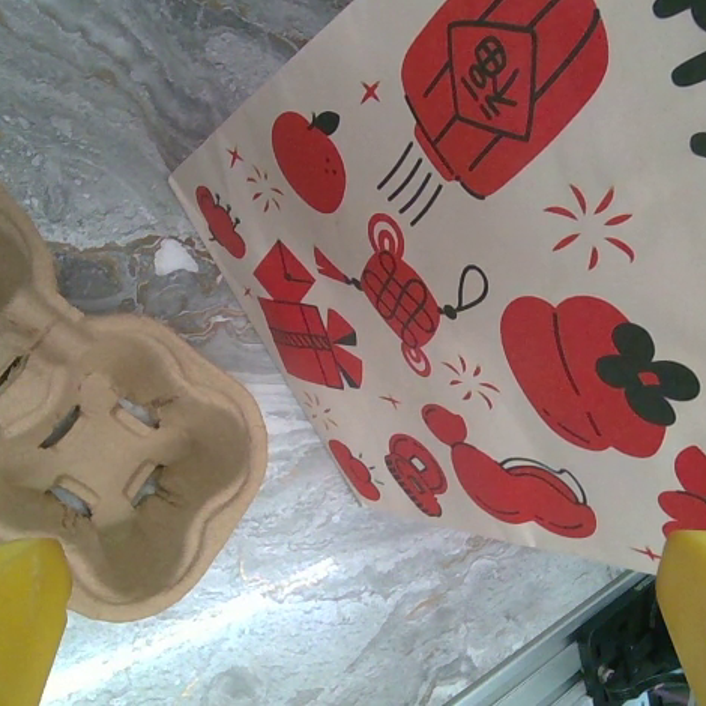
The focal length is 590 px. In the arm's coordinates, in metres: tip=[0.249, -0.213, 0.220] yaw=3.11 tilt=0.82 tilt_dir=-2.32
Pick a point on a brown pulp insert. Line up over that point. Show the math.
Brown pulp insert: pixel (78, 428)
Spot straight below the gripper: (97, 481)
Offset right in the picture ≈ -0.010 m
Offset up in the picture ≈ 0.022 m
Picture right, in the arm's axes = (cos(yaw), sin(yaw)) = (cos(3.11), sin(3.11)) = (-1.000, 0.032)
Picture up, in the arm's axes = (-sin(yaw), cos(yaw)) = (-0.032, -1.000)
Move = offset right × picture right + offset up × picture up = -0.010 × (-1.000, 0.032) + 0.022 × (-0.032, -1.000) = (0.009, -0.022) m
Goal = tip + move = (0.249, -0.213) + (0.009, -0.022) = (0.258, -0.235) m
Distance to move = √(0.009² + (-0.022)²) = 0.024 m
Already lined up (within 0.02 m)? 0.024 ≥ 0.02, so no
